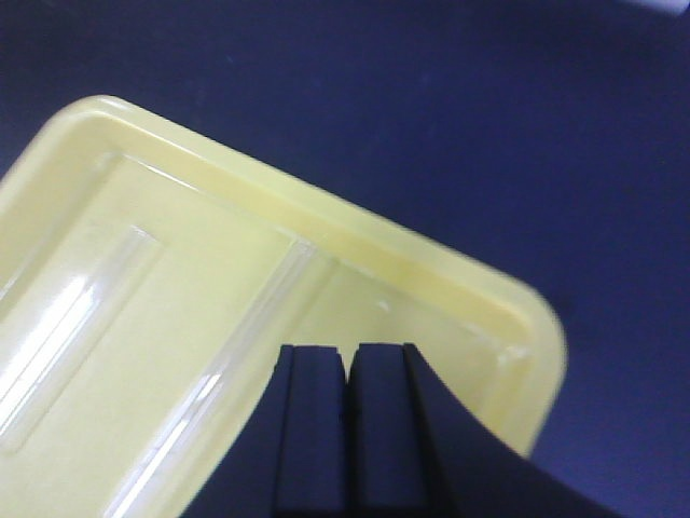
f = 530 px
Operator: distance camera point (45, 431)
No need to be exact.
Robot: 0.29 meters
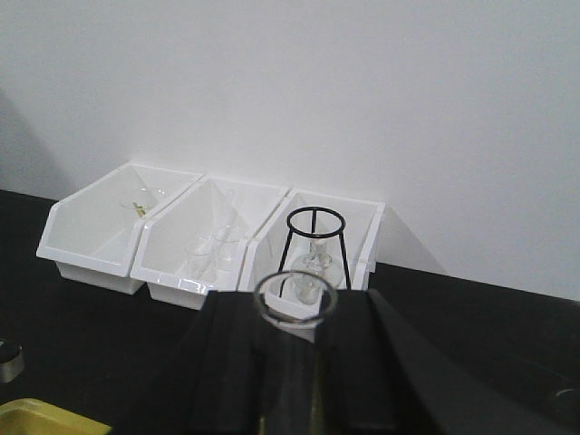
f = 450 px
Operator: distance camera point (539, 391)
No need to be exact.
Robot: 0.53 meters
